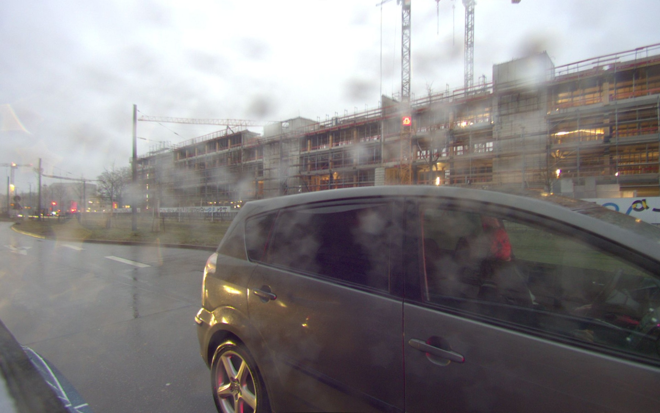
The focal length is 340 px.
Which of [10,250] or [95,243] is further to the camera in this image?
[95,243]

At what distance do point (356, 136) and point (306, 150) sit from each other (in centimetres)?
1151

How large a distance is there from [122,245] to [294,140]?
176ft

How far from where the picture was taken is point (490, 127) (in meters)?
42.7

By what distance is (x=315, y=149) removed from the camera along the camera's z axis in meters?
69.2

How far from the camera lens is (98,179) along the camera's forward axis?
29569 mm

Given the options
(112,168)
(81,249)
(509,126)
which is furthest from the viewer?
(509,126)

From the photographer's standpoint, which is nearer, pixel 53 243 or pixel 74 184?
pixel 53 243

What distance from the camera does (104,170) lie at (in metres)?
30.1

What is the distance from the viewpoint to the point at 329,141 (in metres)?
60.6

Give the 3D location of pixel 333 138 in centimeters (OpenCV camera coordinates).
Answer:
(156, -1153, 6049)

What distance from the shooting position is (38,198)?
53881 mm

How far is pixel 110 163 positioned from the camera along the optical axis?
99.4 feet

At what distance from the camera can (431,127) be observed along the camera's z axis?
10430 millimetres

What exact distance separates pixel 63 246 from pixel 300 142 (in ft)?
177

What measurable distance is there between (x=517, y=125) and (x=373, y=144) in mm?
20088

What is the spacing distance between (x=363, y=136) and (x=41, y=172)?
53.2 metres

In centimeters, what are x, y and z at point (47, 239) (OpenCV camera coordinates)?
(-1434, 172, 1772)

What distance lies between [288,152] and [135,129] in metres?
42.0

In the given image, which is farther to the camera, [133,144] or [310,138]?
[310,138]

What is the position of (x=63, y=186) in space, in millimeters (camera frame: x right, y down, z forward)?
(-33430, -2386, 43844)

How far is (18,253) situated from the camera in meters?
12.1

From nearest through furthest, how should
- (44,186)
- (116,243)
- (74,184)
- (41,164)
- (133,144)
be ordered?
(116,243)
(133,144)
(74,184)
(44,186)
(41,164)
